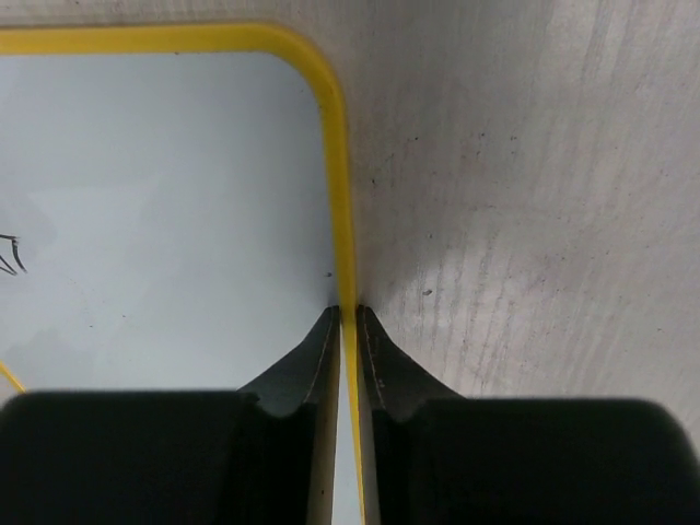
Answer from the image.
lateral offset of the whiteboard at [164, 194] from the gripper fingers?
5.9 cm left
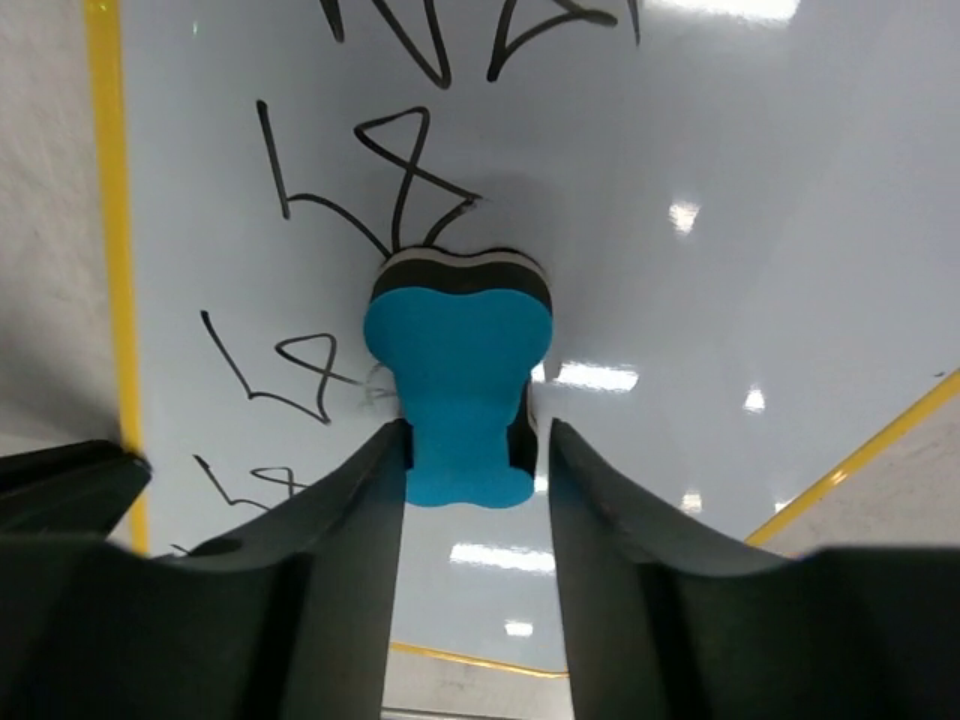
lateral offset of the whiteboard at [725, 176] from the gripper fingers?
5.1 cm right
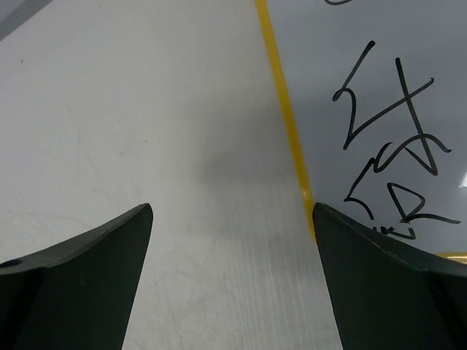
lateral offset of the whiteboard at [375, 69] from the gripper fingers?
6.8 cm right
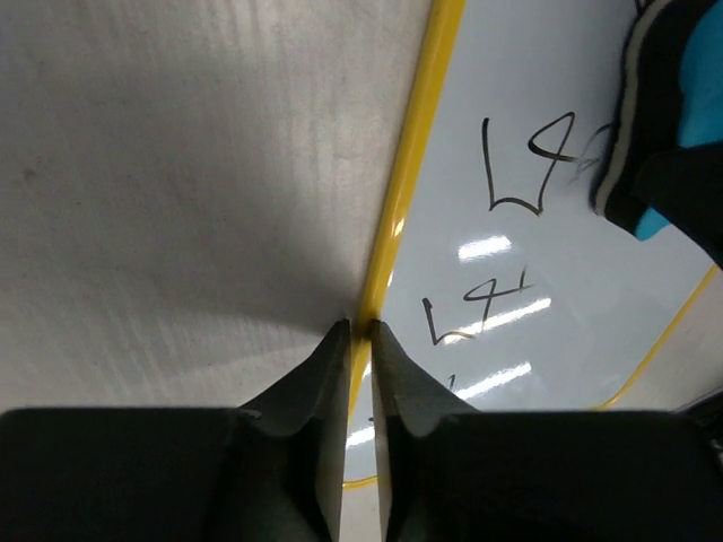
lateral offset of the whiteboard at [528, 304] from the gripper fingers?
6.6 cm right
